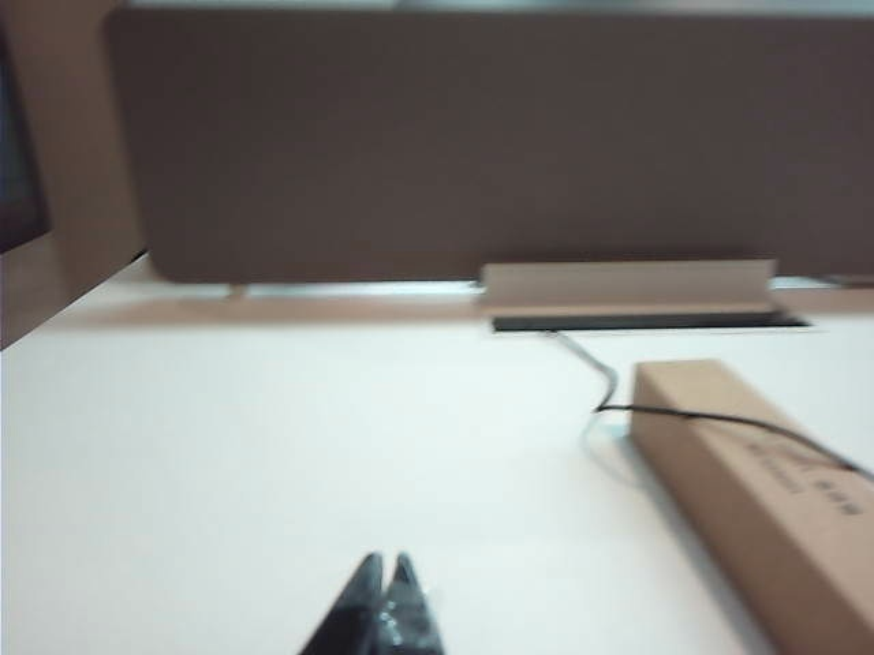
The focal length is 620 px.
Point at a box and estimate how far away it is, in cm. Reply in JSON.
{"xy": [764, 505], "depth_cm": 31.4}
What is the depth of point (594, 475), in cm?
44.8
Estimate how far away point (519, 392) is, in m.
0.572
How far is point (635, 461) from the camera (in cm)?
46.3
